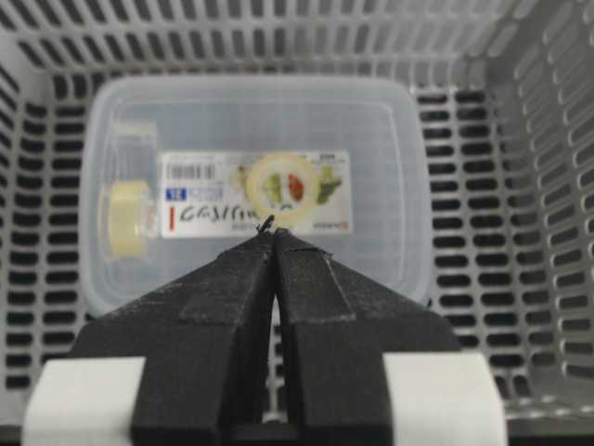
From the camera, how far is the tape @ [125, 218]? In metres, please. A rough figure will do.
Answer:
0.32
